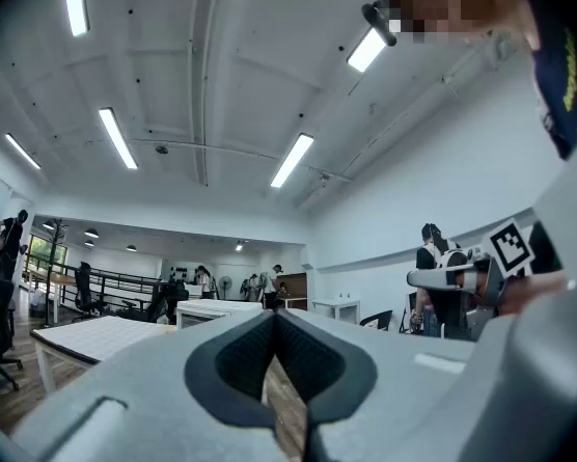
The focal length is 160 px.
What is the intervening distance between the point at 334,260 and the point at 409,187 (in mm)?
2036

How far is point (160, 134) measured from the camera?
209.5 centimetres

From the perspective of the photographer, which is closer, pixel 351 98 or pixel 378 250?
pixel 351 98

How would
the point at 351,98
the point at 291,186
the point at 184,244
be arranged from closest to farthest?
the point at 351,98, the point at 291,186, the point at 184,244

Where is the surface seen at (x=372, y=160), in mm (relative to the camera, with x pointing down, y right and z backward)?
(-1300, 1553, -2617)

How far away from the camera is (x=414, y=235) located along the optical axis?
6.337 feet

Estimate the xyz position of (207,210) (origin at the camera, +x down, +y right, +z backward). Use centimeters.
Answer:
(-49.1, -187.5, -333.3)

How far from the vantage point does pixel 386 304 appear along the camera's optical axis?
221.7cm

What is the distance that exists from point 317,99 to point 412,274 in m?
2.521

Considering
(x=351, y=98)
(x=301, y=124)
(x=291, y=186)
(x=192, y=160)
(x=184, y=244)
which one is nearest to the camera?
(x=351, y=98)

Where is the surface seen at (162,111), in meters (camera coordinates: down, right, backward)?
(-1.973, -1.993, -1.719)

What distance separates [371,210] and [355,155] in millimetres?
1058

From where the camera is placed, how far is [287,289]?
5419 mm

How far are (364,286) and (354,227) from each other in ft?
3.671

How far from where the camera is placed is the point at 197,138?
222.8 cm

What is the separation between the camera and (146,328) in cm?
76.7

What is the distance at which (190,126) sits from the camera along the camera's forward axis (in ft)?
6.351

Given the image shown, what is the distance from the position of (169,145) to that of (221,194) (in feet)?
5.252

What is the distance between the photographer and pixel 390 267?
7.482 feet

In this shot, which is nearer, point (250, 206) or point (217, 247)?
point (250, 206)

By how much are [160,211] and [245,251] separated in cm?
313.2

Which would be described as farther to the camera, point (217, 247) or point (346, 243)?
point (217, 247)

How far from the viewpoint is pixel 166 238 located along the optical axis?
426.3cm
